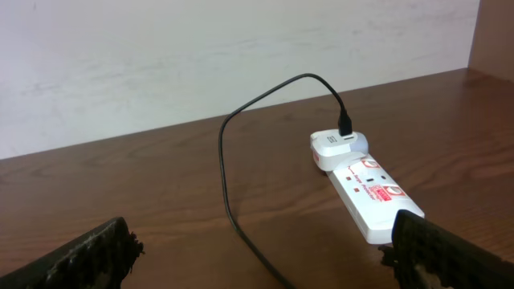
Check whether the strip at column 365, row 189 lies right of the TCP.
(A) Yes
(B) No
(A) Yes
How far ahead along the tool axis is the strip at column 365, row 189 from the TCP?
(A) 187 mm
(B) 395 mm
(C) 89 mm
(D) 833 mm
(A) 187 mm
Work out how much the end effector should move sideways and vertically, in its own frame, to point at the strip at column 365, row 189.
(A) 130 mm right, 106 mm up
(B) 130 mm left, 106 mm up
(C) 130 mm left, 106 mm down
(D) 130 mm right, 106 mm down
(D) 130 mm right, 106 mm down
